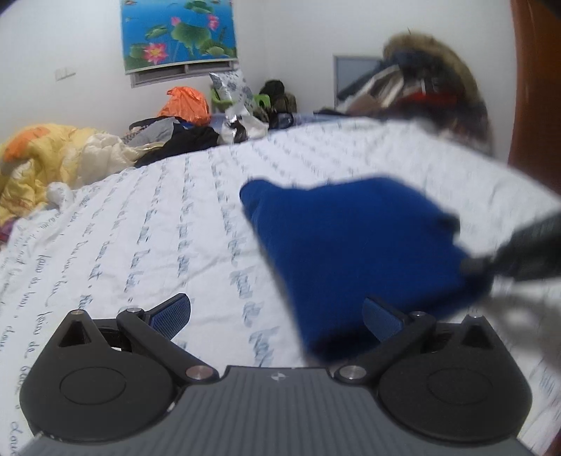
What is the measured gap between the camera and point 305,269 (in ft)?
0.743

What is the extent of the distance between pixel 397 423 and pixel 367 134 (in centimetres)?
84.5

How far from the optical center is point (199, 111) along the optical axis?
4.583 ft

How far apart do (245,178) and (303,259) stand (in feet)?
1.018

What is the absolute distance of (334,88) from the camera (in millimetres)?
2305

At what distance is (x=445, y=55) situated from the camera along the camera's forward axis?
4.046 ft

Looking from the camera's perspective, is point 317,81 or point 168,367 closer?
point 168,367

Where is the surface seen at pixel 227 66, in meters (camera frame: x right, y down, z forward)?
(-0.506, -1.762, 2.273)

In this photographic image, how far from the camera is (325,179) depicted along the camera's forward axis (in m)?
0.465

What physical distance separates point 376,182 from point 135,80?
227.7 cm

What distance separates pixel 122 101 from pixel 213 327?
2.269 m

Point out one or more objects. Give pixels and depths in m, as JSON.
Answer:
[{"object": "bed", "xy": [147, 224], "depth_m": 0.377}, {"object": "orange plastic bag", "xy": [185, 105], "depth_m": 1.388}]

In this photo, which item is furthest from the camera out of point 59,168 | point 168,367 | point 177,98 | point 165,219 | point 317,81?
point 317,81

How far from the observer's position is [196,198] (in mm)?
442

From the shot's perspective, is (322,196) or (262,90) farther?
(262,90)

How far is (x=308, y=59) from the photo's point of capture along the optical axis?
7.558 feet

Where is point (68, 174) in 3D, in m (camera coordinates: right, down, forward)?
(-0.644, -0.189, 0.601)

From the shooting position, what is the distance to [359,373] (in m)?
0.059
